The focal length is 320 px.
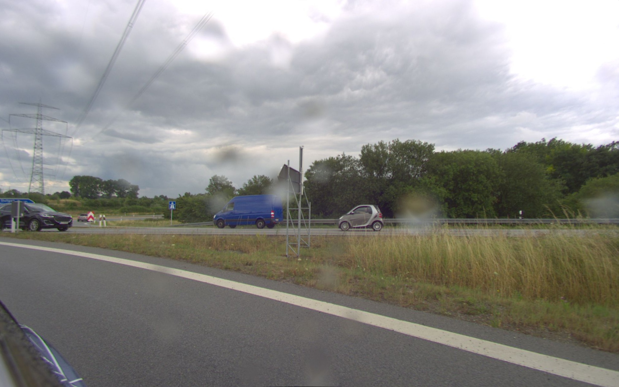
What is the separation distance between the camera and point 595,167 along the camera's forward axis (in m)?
58.9

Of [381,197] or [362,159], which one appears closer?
[381,197]

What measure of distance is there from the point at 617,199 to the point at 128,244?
47246 millimetres

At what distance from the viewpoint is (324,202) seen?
3869 centimetres

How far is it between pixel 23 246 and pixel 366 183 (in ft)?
97.3

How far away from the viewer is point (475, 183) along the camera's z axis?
1347 inches

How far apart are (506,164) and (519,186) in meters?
3.55

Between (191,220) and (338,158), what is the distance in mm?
33825

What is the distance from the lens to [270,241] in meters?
12.0

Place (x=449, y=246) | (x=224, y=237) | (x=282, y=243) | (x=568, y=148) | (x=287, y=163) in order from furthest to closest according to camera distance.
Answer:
(x=568, y=148)
(x=224, y=237)
(x=282, y=243)
(x=287, y=163)
(x=449, y=246)

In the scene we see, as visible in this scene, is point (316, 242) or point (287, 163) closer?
point (287, 163)

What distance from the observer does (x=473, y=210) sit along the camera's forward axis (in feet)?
113

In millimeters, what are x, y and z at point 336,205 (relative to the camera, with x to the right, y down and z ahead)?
(3686, 1496, 37879)

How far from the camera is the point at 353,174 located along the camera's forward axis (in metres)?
36.6

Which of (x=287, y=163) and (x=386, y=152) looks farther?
(x=386, y=152)

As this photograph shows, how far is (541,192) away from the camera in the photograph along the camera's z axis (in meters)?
34.1

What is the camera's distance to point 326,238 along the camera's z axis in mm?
12257

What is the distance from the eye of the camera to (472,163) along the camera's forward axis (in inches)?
1351

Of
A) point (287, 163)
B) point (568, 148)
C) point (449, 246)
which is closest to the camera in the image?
point (449, 246)

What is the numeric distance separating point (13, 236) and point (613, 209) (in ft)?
166

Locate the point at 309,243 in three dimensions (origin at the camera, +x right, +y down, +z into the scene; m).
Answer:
(0.15, 1.79, 11.75)

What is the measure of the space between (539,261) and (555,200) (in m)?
37.0

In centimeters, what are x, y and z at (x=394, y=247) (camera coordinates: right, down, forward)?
(275, 166, 989)
